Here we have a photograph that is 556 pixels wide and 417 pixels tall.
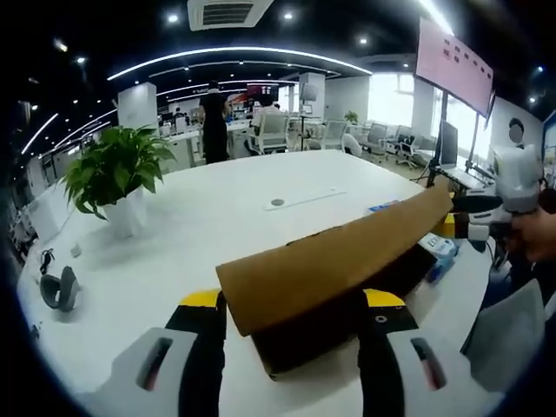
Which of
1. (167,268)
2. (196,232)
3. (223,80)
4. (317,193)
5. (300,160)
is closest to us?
(167,268)

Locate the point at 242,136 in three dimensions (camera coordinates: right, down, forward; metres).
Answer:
(-0.749, -1.217, 2.759)

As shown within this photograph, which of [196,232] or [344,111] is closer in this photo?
[196,232]

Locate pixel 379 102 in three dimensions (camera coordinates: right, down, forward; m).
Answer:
(2.629, -3.153, 4.183)

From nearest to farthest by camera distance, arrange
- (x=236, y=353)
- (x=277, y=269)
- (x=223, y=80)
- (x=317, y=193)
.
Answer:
1. (x=277, y=269)
2. (x=236, y=353)
3. (x=317, y=193)
4. (x=223, y=80)

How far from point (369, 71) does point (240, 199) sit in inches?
232.08

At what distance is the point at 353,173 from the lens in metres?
0.801

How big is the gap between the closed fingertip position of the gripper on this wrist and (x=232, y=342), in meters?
0.179

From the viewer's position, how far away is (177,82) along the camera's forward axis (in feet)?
13.302

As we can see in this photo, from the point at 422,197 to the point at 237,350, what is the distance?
0.326 meters

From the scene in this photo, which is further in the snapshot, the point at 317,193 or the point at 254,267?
the point at 317,193

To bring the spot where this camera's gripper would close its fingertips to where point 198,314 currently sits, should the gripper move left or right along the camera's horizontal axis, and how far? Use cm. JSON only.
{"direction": "left", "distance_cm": 4.4}

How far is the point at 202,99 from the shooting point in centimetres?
198.0

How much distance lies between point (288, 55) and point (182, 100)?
383.2 cm

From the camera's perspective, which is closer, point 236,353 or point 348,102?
point 236,353

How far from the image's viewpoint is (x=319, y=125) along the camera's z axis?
292.4cm

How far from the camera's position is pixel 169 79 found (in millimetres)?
3580

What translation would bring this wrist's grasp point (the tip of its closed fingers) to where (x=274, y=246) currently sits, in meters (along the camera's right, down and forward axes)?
(-0.027, 0.024, 0.265)

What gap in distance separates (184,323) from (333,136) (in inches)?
115.09

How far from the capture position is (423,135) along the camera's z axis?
3.378 meters

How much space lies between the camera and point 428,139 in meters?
3.253

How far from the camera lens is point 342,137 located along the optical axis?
2.703m

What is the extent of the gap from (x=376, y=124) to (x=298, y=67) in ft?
11.230

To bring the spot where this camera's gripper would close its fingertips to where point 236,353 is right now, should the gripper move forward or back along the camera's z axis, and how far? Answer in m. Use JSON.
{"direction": "forward", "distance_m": 0.068}

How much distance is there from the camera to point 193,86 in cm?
445.1

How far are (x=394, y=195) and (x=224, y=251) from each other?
60.8 cm

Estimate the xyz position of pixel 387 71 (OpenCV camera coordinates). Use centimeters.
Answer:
(283.7, -403.4, 356.3)
